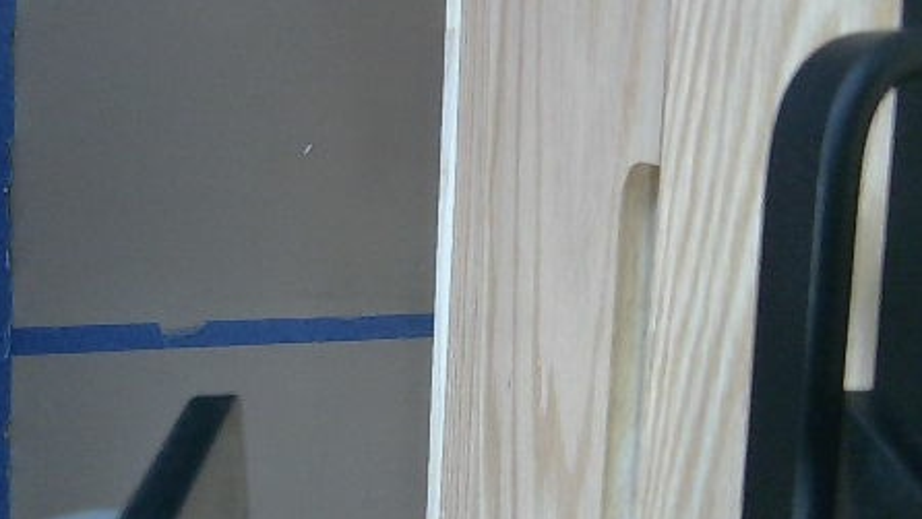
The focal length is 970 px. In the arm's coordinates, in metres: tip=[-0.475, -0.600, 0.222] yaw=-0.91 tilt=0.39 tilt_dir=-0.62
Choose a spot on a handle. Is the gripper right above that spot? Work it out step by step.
Handle: pixel (807, 381)
Going straight down, the gripper lands at: (288, 243)
Error right in the picture: about 0.024 m
Error up in the picture: about 0.015 m, ignoring height (the point only appears below the landing spot because of the viewpoint)
Picture right, in the arm's axes = (cos(yaw), sin(yaw)) = (cos(-0.91), sin(-0.91)) = (0.614, -0.790)
Picture up, in the arm's axes = (-sin(yaw), cos(yaw)) = (0.790, 0.614)
Move = error right * picture right + error up * picture up = 0.024 * (0.614, -0.790) + 0.015 * (0.790, 0.614) = (0.027, -0.010) m
Goal = tip + move = (-0.475, -0.600) + (0.027, -0.010) = (-0.448, -0.610) m
Distance to move = sqrt(0.027^2 + (-0.010)^2) = 0.029 m
Lined up (within 0.02 m)? 0.029 >= 0.02, so no
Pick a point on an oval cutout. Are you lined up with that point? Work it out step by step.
Oval cutout: pixel (625, 398)
Going straight down, the gripper lands at: (288, 243)
Error right in the picture: about 0.056 m
Error up in the picture: about -0.022 m
Picture right, in the arm's axes = (cos(yaw), sin(yaw)) = (cos(-0.91), sin(-0.91)) = (0.614, -0.790)
Picture up, in the arm's axes = (-sin(yaw), cos(yaw)) = (0.790, 0.614)
Move = error right * picture right + error up * picture up = 0.056 * (0.614, -0.790) + (-0.022) * (0.790, 0.614) = (0.017, -0.058) m
Goal = tip + move = (-0.475, -0.600) + (0.017, -0.058) = (-0.458, -0.658) m
Distance to move = sqrt(0.017^2 + (-0.058)^2) = 0.060 m
Lined up (within 0.02 m)? 0.060 >= 0.02, so no
